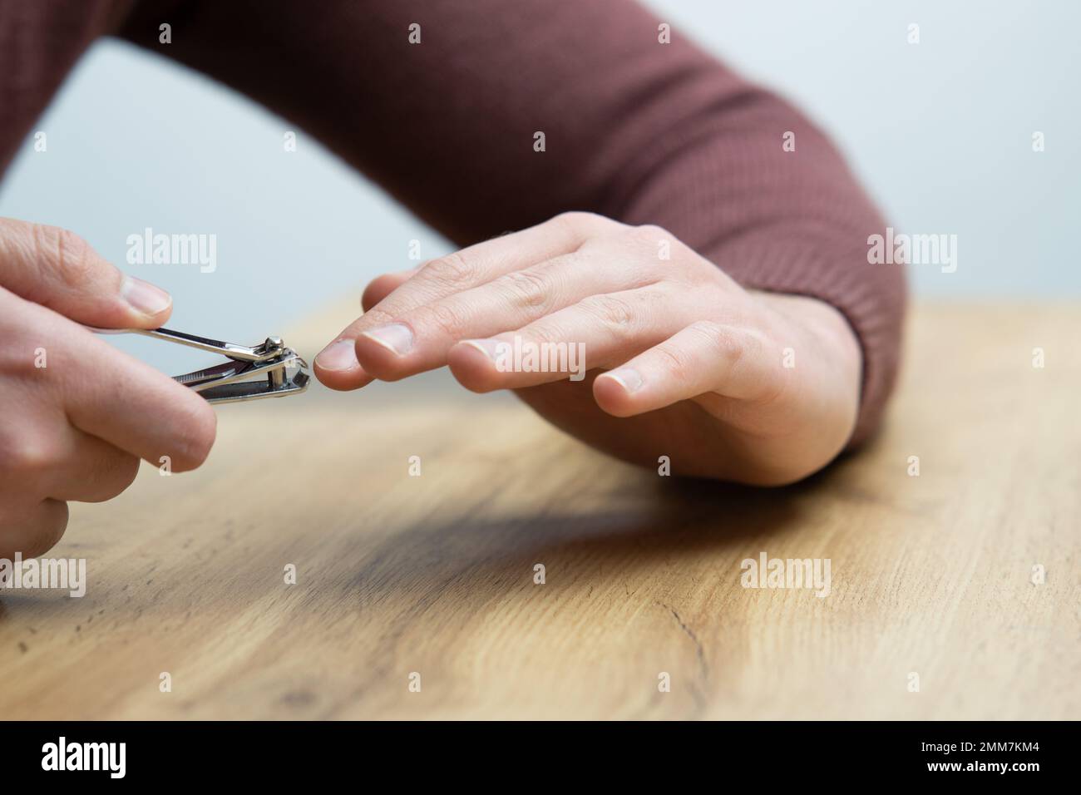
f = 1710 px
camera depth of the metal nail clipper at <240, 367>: 42.7 centimetres
